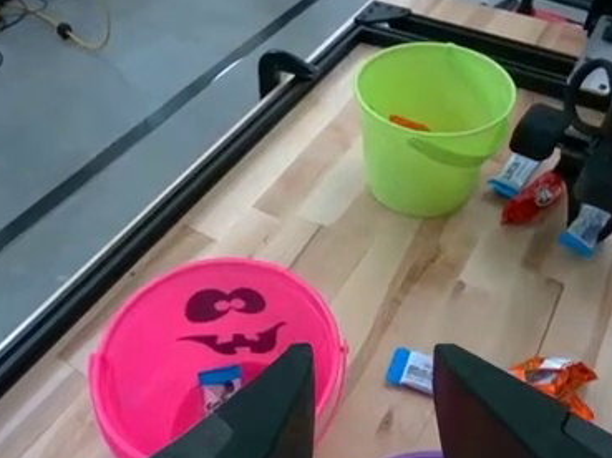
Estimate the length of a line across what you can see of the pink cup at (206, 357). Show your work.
Actual size ~ 14.9 cm
Opposite edges: (90, 375), (341, 337)
Size in pixels = sqrt((341 - 90)**2 + (375 - 337)**2) = 254 px
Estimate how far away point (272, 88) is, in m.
0.694
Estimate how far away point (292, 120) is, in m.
0.641
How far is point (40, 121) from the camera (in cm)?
205.6
